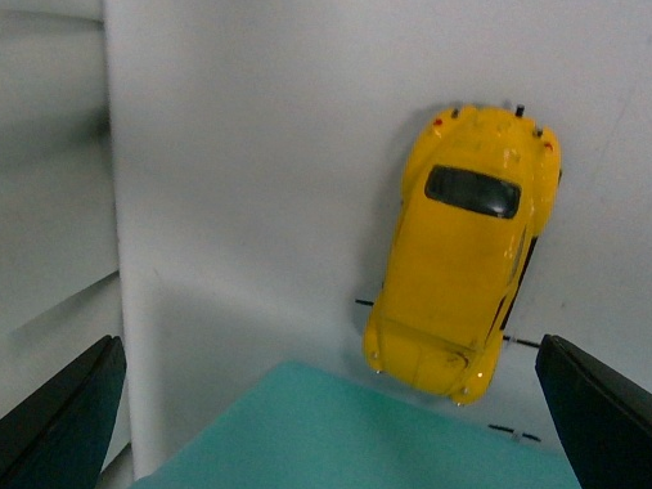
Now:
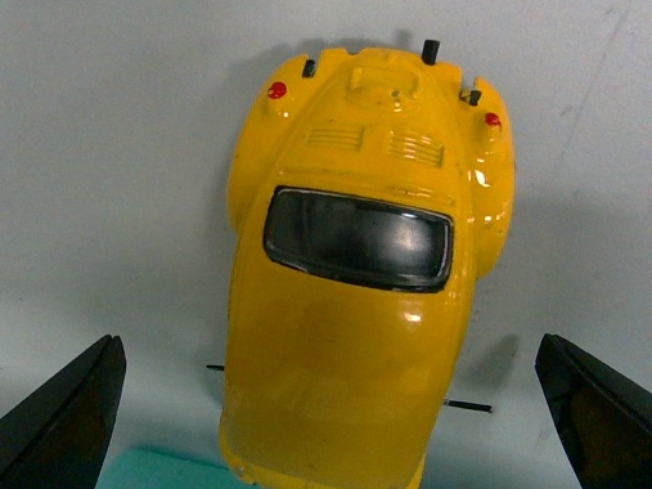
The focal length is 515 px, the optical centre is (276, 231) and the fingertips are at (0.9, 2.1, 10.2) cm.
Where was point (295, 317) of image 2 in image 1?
[436, 226]
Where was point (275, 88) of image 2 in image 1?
[436, 121]
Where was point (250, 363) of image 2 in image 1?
[407, 249]
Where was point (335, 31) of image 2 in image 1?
[470, 98]
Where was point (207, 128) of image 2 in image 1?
[392, 144]
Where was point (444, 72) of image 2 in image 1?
[525, 122]
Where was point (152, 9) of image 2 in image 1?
[373, 77]
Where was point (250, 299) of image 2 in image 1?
[414, 217]
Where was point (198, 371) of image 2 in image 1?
[349, 304]
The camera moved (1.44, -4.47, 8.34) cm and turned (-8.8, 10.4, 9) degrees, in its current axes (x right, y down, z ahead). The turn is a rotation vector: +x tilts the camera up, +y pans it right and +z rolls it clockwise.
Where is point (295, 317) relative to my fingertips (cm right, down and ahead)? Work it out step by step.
Same point in image 1: (436, 226)
Lens distortion: small
Without the rotation = (436, 226) rotated by (8.8, -10.4, -9) degrees = (331, 131)
Parallax in y = 131 - 317 = -186 px
Pixels from centre = 131 - 231 = -100 px
Depth = (focal length × move down - pixels from centre × move ahead) / parallax = (515 × (-4.47) - (-100) × 8.34) / (-186) = (-2302.05 - (-834)) / (-186) = -1468.05 / (-186) = 7.9 cm
Right of the camera = (x - centre x) × depth / focal length = (295 - 276) × 7.9 / 515 = 0.3 cm
Down from the camera = (y - centre y) × depth / focal length = (317 - 231) × 7.9 / 515 = 1.3 cm
Offset = (right, down, depth) - fingertips = (0.3, 1.3, 7.9) - (0.9, 2.1, 10.2) = (-0.6, -0.8, -2.3) cm
Between the fingers? no
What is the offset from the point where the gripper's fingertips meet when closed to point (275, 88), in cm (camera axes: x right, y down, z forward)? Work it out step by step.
Same point in image 1: (436, 121)
Lens distortion: small
Without the rotation = (436, 121) rotated by (8.8, -10.4, -9) degrees = (318, 23)
Parallax in y = 23 - 88 = -65 px
Pixels from centre = 23 - 231 = -208 px
Depth = (focal length × move down - pixels from centre × move ahead) / parallax = (515 × (-4.47) - (-208) × 8.34) / (-65) = (-2302.05 - (-1734.72)) / (-65) = -567.33 / (-65) = 8.7 cm
Right of the camera = (x - centre x) × depth / focal length = (275 - 276) × 8.7 / 515 = 0.0 cm
Down from the camera = (y - centre y) × depth / focal length = (88 - 231) × 8.7 / 515 = -2.4 cm
Offset = (right, down, depth) - fingertips = (0.0, -2.4, 8.7) - (0.9, 2.1, 10.2) = (-0.9, -4.5, -1.5) cm
Between the fingers? no
